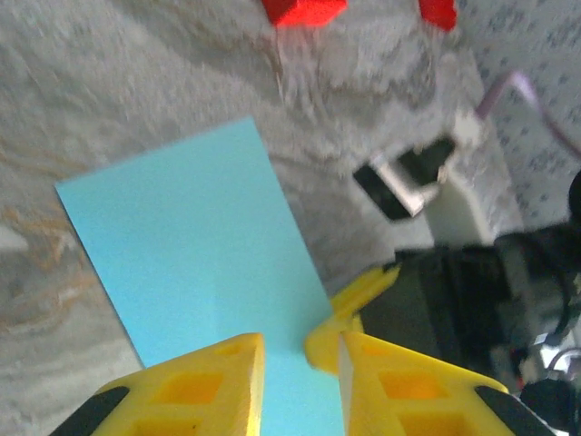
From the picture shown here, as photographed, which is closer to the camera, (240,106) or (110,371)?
(110,371)

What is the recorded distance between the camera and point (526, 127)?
54.8 cm

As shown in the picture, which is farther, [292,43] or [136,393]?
[292,43]

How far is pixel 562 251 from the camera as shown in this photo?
0.187 metres

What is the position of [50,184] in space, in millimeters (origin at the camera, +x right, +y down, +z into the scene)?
(-110, -15, 159)

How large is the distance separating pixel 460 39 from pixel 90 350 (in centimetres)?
55.3

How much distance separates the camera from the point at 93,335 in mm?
162

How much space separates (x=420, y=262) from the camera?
173 mm

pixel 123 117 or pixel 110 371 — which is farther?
pixel 123 117

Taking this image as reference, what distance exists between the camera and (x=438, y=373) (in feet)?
0.224

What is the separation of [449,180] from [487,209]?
33.0cm

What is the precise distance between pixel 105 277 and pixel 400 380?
0.148 meters

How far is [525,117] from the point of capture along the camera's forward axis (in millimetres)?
545

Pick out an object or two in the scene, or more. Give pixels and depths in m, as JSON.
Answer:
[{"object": "paper", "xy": [191, 245], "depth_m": 0.195}]

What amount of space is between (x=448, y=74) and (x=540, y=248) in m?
0.330

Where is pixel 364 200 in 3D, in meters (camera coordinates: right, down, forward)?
(0.059, -0.015, 0.302)

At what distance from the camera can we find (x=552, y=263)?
0.590 feet

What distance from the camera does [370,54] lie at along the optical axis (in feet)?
1.115
